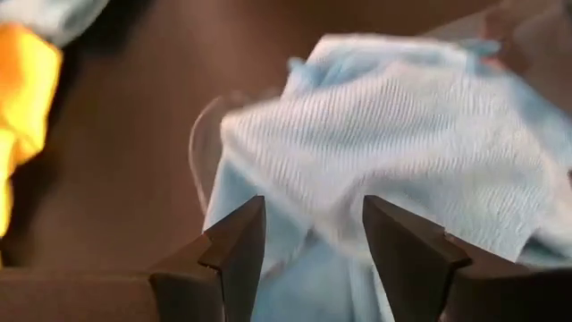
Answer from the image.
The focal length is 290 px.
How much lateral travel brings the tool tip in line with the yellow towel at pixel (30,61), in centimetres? left by 24.0
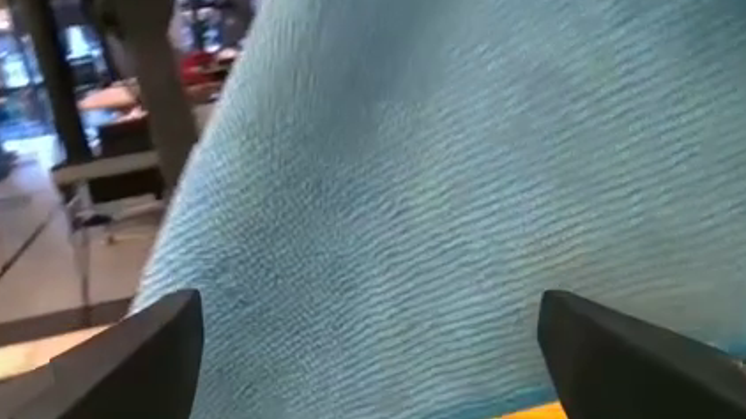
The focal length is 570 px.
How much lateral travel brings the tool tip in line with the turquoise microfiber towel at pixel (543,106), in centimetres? right by 3.4
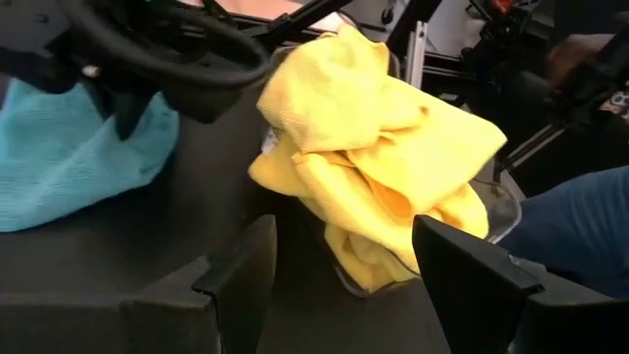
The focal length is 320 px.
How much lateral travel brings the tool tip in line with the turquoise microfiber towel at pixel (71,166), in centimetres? left by 21.2
